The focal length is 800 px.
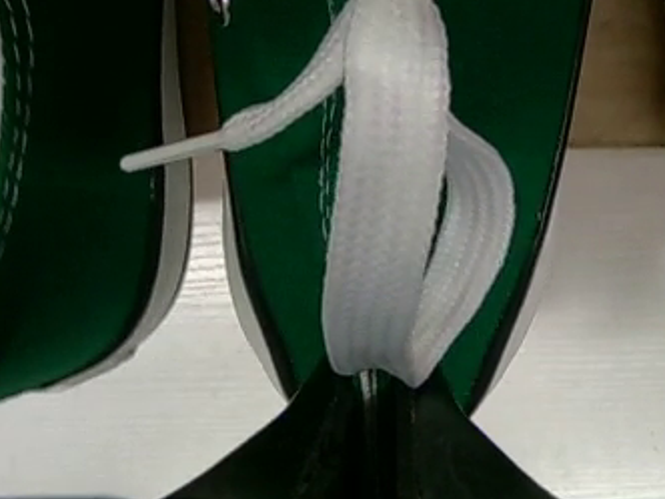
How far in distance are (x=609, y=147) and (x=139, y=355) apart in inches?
11.41

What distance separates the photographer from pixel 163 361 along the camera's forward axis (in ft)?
1.33

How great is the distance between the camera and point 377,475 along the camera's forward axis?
0.366 ft

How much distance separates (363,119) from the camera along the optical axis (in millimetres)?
102

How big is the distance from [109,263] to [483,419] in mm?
278

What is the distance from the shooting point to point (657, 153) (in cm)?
17.9

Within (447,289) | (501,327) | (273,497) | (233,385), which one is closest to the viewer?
(273,497)

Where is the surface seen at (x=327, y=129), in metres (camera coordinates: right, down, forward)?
(-0.001, -0.021, 0.137)

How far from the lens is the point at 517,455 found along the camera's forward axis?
1.274 ft

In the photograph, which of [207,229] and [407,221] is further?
[207,229]

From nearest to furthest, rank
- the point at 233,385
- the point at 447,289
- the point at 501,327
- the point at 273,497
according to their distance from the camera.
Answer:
the point at 273,497 < the point at 447,289 < the point at 501,327 < the point at 233,385

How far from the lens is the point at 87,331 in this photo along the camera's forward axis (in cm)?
15.2

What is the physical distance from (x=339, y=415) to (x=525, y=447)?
310 millimetres

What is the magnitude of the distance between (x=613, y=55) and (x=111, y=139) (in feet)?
0.37

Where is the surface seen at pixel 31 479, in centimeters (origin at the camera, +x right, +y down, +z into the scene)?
(-15.1, 11.6, 41.2)

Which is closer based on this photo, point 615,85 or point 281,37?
point 281,37

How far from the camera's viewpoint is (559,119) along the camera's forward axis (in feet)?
0.50

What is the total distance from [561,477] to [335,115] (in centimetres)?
30.9

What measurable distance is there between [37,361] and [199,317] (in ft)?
0.86

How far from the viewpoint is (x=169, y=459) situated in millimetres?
406

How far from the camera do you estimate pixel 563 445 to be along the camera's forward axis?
38.6 cm

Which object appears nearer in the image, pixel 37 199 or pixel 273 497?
pixel 273 497

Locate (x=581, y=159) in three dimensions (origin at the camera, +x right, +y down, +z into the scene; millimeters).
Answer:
(59, -21, 184)
